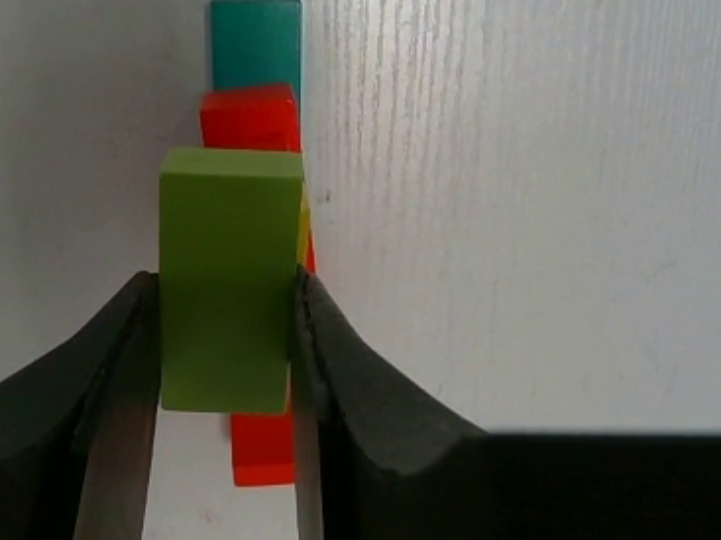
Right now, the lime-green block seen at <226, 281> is 8 mm from the gripper tips.
